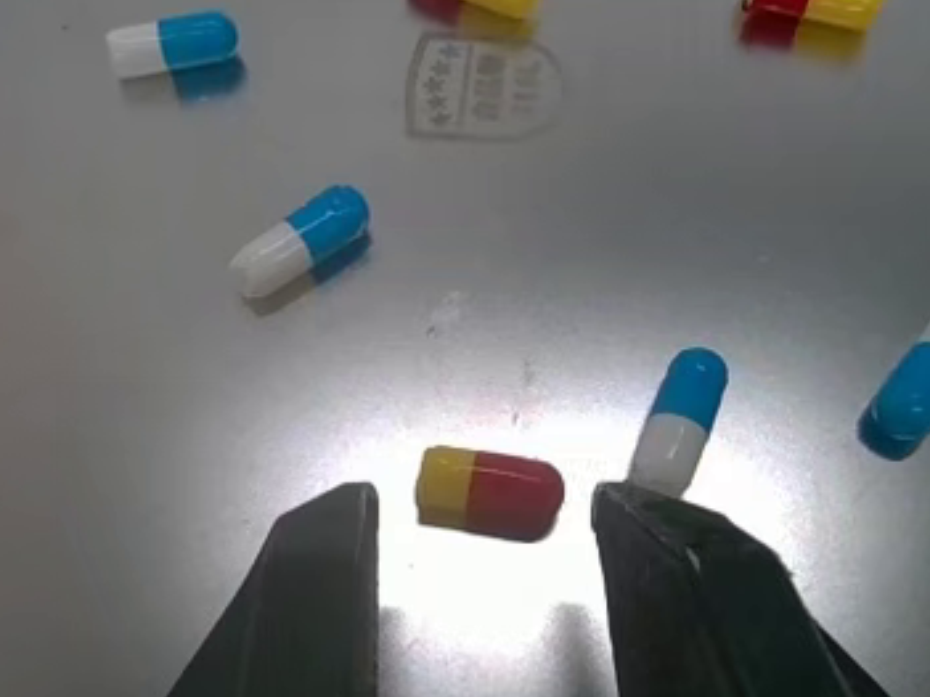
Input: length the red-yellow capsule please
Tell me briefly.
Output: It's 1.6 cm long.
